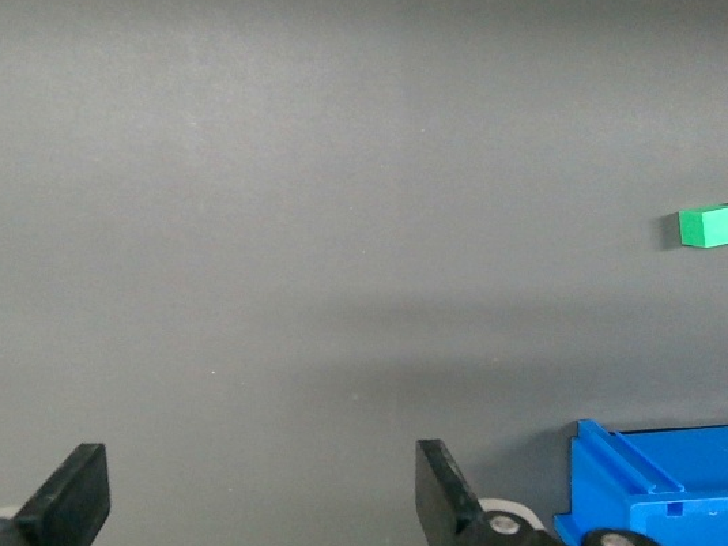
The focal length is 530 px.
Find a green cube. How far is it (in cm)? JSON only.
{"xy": [704, 226], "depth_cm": 52.4}
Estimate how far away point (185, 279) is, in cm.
58.0
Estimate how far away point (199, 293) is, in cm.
58.3
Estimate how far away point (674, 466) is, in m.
0.519
